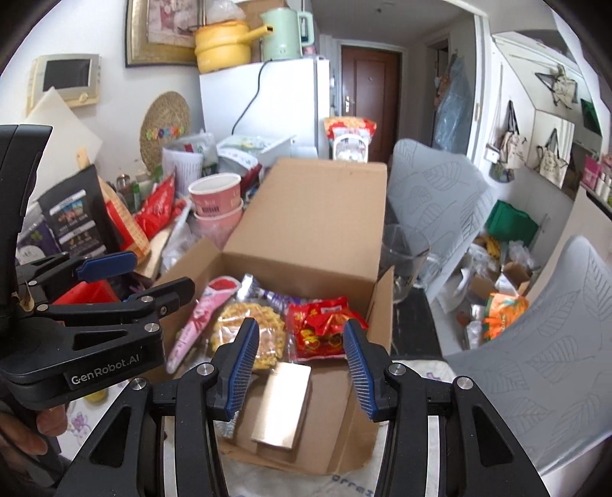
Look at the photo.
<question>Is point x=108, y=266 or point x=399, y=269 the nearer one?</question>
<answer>Point x=108, y=266.</answer>
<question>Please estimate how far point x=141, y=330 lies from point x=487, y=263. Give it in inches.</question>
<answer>72.3 inches.</answer>
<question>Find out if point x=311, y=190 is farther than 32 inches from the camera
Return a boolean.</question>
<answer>False</answer>
